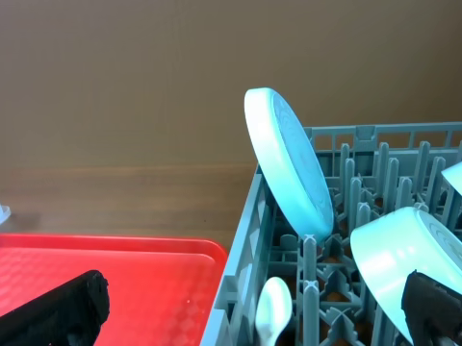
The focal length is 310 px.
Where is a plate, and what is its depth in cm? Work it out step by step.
Pixel: (286, 164)
Edge pixels: (257, 88), (321, 241)
Apparent span = sqrt((321 - 257)**2 + (241 - 88)**2) = 166 px
Actual span ~ 15.6 cm
Distance from the camera = focal length * actual span / apparent span = 310 * 15.6 / 166 = 29.1 cm
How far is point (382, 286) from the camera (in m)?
0.19
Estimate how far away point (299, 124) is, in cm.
38.6
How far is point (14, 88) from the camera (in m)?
0.64
